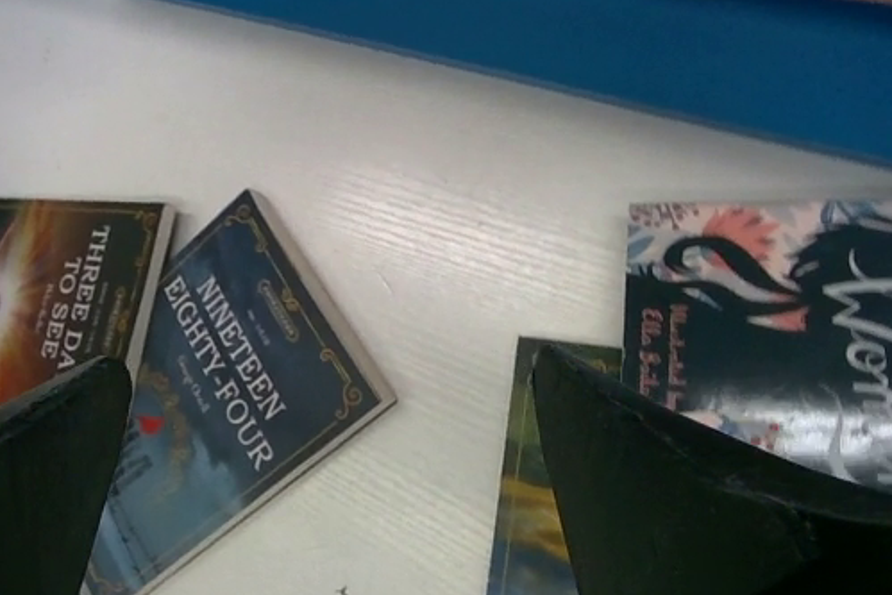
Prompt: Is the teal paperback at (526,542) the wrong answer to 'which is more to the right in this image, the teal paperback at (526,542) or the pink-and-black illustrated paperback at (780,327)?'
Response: Yes

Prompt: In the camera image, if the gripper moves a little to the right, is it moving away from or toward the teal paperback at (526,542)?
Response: Toward

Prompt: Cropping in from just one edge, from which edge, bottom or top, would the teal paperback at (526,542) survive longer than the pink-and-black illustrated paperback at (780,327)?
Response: Top

